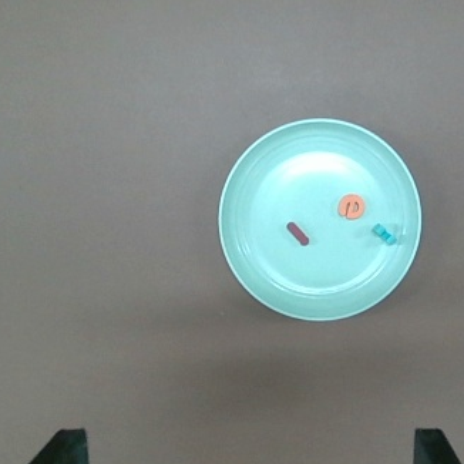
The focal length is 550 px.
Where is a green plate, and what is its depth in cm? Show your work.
Location: (293, 177)
Opposite edges: (219, 219), (420, 219)
Size in pixels = 420 - 219 = 201 px
Real size ≈ 19.5 cm
Depth = focal length · real size / size in pixels = 550 · 19.5 / 201 = 53.4 cm
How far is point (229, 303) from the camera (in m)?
0.570
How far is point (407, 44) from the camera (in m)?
0.544
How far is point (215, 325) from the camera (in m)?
0.573
